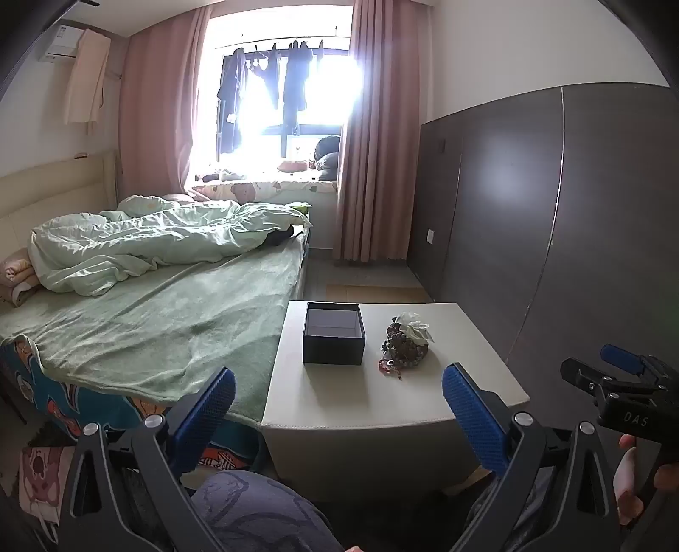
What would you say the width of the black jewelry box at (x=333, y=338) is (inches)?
4.2 in.
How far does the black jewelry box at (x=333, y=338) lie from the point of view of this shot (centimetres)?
42.4 cm.
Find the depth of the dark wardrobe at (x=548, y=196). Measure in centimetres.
61.6 cm.
